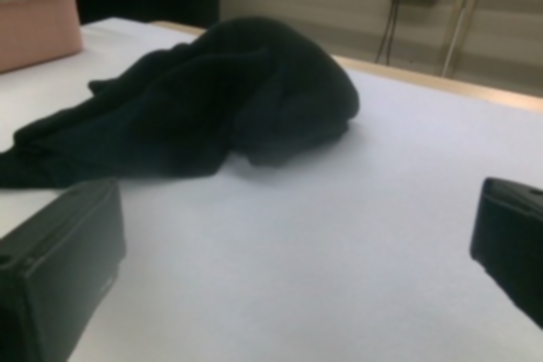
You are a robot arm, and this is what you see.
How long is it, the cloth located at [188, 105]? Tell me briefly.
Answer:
Best guess, 24.3 cm.
